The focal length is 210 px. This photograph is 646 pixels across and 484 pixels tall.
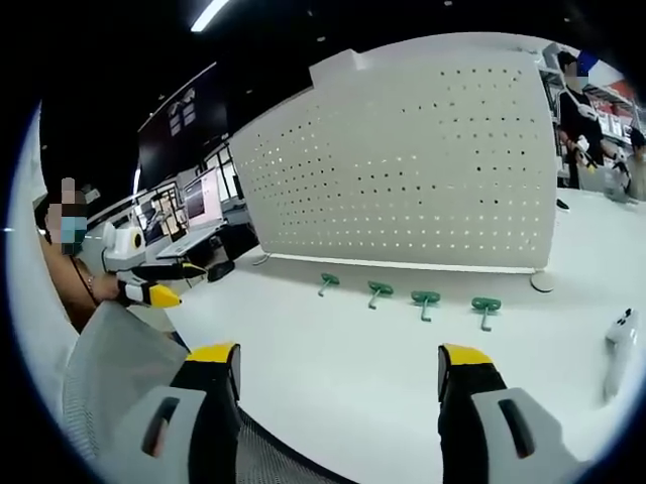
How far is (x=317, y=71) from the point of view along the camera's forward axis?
7.536ft

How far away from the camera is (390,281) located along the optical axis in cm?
37.2

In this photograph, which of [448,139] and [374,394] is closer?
[374,394]

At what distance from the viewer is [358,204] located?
0.394 meters

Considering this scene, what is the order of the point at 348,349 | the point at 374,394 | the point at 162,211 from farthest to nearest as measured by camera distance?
the point at 162,211
the point at 348,349
the point at 374,394

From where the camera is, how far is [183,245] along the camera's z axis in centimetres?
69.4

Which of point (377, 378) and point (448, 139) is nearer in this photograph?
point (377, 378)

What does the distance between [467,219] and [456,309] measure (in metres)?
0.144

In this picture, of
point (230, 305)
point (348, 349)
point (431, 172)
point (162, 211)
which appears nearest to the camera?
point (348, 349)

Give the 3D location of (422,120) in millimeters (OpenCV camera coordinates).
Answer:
(133, -193, 263)

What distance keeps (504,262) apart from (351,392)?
317mm

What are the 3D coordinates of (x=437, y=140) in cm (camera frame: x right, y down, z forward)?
(15.5, -16.2, 26.7)

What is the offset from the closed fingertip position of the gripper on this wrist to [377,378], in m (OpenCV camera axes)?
(0.036, 0.090, 0.074)

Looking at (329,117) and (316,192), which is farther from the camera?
(316,192)

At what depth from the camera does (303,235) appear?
20.12 inches

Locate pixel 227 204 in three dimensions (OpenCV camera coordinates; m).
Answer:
(-2.085, -0.850, 3.730)

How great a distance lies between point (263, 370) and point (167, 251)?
2.567 feet

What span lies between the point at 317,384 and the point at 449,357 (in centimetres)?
18.1

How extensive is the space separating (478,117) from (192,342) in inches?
24.19

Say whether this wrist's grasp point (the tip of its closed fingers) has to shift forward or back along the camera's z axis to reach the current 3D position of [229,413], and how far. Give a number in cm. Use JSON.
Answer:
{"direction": "back", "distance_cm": 7.5}

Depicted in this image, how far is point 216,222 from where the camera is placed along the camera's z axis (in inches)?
31.28

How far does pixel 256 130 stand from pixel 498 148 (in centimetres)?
50.0

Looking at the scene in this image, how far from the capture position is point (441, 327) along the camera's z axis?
0.242 meters

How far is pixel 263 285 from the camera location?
1.537 feet

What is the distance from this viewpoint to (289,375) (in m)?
0.230

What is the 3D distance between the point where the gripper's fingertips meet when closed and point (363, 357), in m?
0.135

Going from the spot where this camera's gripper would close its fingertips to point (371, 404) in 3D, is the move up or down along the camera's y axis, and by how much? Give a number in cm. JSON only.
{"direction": "down", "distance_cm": 10.5}
